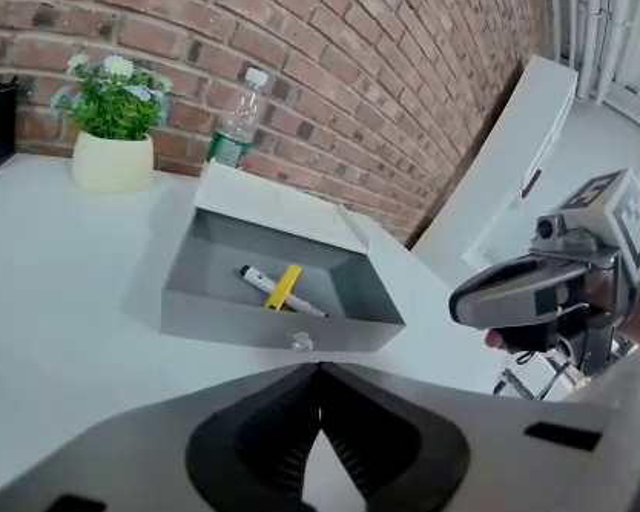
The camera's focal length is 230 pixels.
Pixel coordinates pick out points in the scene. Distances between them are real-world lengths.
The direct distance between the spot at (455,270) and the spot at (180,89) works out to 51.0 inches.
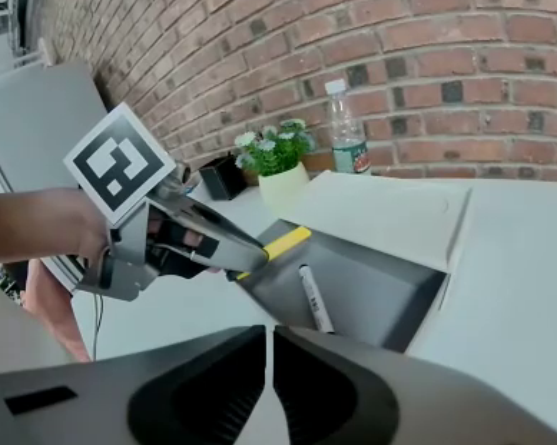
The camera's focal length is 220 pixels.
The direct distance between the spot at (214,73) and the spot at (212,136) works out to 7.8 inches.
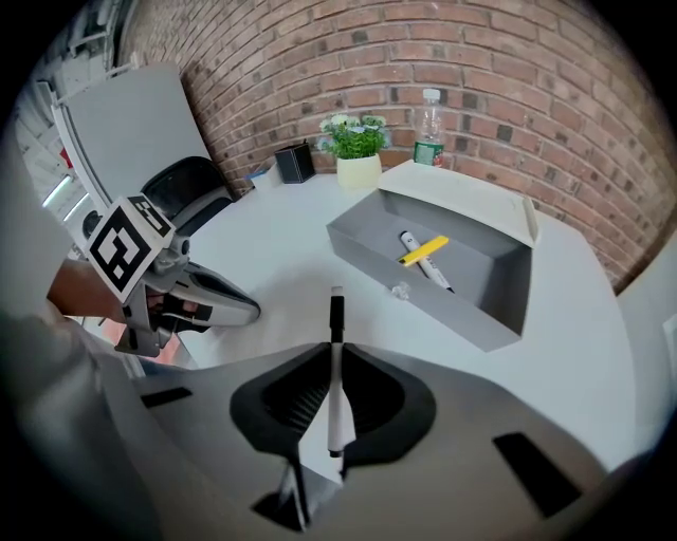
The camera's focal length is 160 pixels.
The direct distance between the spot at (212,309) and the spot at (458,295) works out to 10.9 inches.
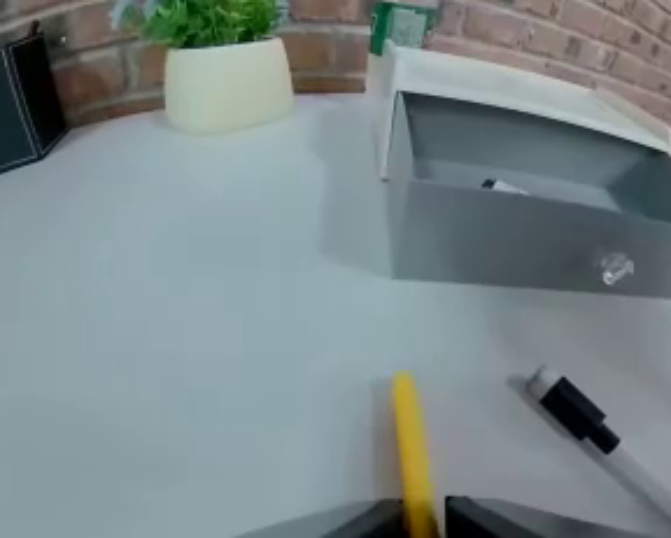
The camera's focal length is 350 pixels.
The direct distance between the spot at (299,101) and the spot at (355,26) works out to 5.0 inches.
